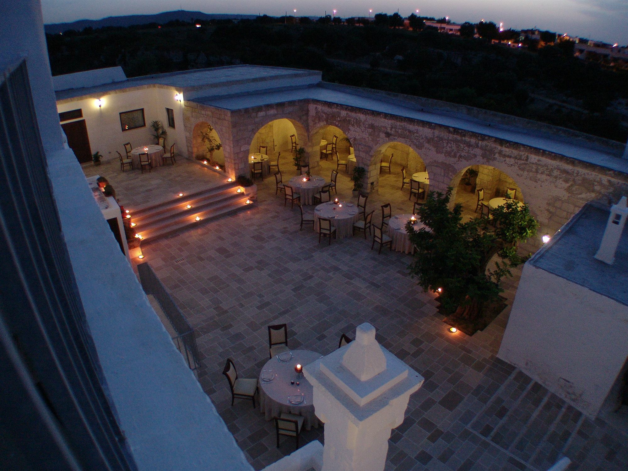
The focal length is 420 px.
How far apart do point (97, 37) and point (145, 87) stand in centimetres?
3465

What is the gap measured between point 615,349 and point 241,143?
38.9ft

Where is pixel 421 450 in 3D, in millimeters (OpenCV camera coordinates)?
(1732, 3476, 6824)

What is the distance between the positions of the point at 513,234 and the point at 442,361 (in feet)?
10.4

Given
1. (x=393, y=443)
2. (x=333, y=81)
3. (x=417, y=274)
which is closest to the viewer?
(x=393, y=443)

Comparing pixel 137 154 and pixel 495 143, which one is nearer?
pixel 495 143

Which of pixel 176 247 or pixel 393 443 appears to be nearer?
pixel 393 443

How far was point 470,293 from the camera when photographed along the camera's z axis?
313 inches

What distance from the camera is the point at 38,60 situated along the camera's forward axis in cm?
514

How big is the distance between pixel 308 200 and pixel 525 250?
687 centimetres

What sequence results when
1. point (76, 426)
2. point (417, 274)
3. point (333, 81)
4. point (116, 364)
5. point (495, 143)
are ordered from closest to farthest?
point (76, 426) < point (116, 364) < point (417, 274) < point (495, 143) < point (333, 81)

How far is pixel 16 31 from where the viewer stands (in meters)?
4.36

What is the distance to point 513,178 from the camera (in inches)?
459

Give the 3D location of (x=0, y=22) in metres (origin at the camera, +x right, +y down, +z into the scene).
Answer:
(-2.91, -1.98, 3.93)

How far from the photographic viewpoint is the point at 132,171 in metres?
15.6

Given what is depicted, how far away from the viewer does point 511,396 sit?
7.84 m

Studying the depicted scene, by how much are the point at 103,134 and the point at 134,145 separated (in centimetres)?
125

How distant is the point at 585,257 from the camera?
8.11 metres

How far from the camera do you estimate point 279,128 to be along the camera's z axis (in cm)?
1922

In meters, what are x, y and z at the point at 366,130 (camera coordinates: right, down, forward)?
(1.86, -3.68, 14.82)

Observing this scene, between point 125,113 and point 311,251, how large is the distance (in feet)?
32.4

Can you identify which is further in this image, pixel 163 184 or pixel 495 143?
pixel 163 184

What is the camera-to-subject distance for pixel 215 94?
1634 cm
